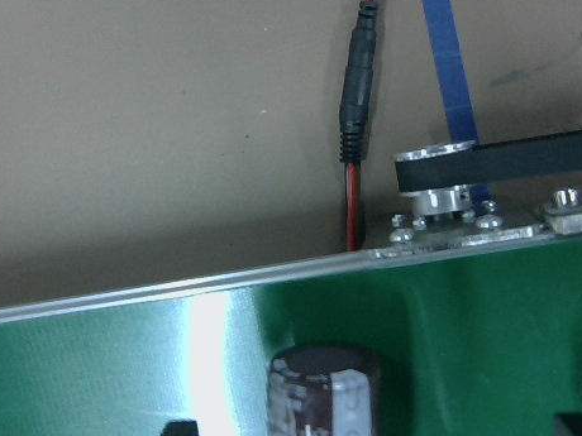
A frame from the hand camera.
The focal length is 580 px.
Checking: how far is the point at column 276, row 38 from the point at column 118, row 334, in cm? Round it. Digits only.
12
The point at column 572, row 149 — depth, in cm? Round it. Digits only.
16
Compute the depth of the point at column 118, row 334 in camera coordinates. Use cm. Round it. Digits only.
18
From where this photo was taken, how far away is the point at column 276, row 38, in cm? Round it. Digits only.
23
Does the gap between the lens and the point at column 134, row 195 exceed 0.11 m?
yes
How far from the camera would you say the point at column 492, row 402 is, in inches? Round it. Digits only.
6
